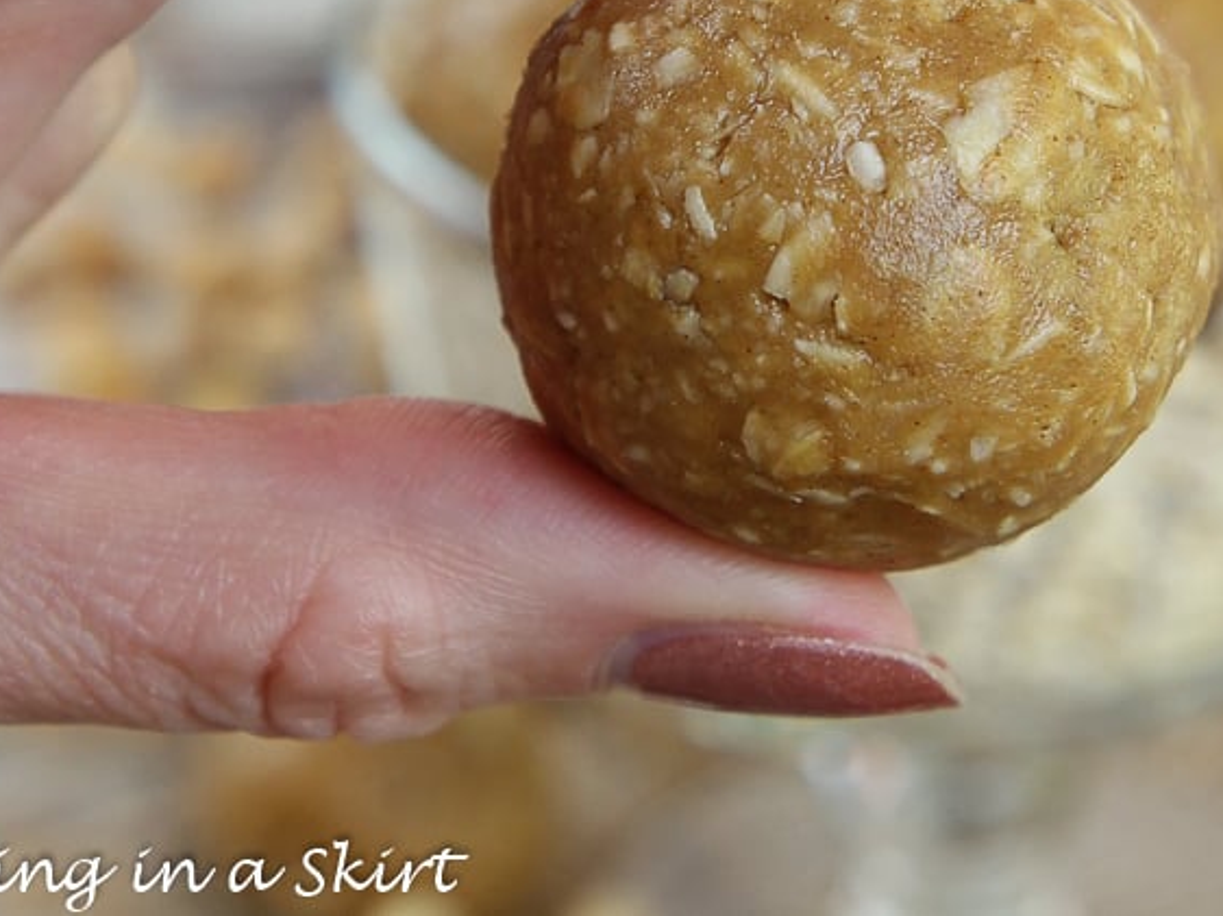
- the point at <1150, 109> depth: 173 millimeters
- the peanut butter oatmeal ball at <858, 231> range from camera: 167 millimeters
- 3D dist the peanut butter oatmeal ball at <858, 231> to the point at <675, 223>: 9 millimeters
- the point at <310, 529> camera depth: 174 millimeters
